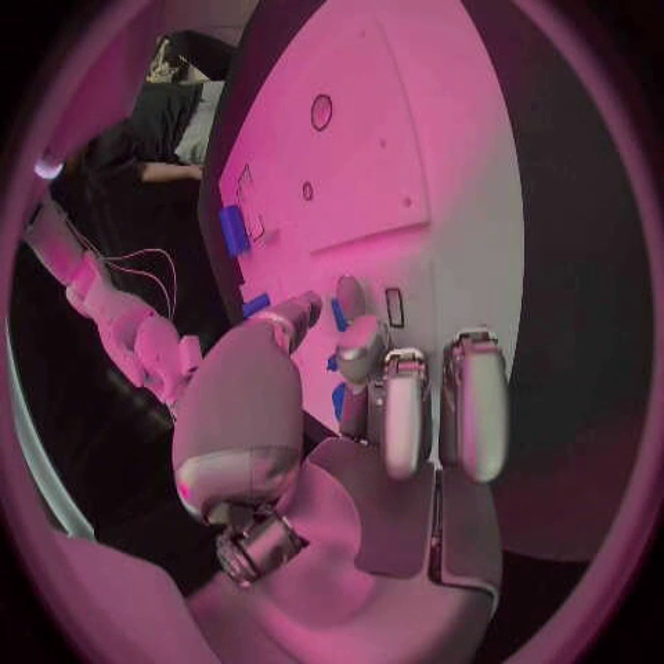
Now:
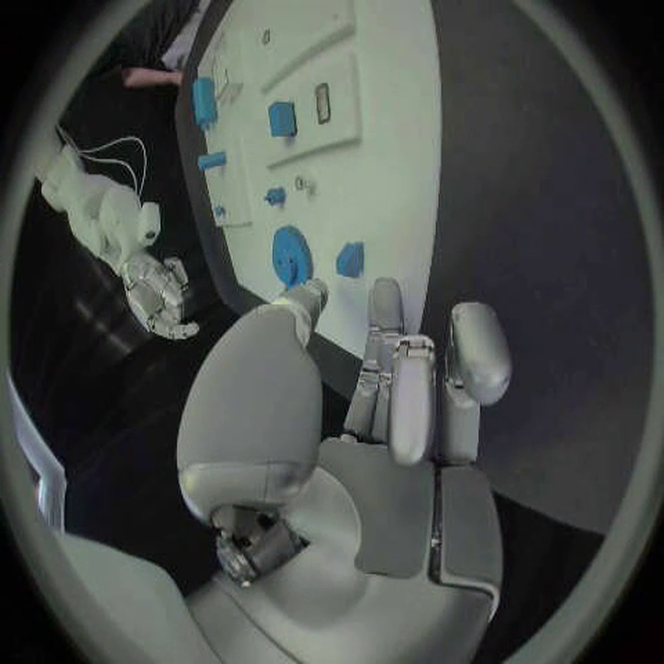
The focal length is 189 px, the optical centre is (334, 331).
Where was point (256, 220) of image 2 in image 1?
[308, 362]
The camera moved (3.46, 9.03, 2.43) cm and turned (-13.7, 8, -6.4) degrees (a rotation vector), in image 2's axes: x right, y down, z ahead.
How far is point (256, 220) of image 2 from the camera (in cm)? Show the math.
Same point in image 1: (308, 362)
Lens distortion: too large to triangulate
Depth ≈ 23.5 cm
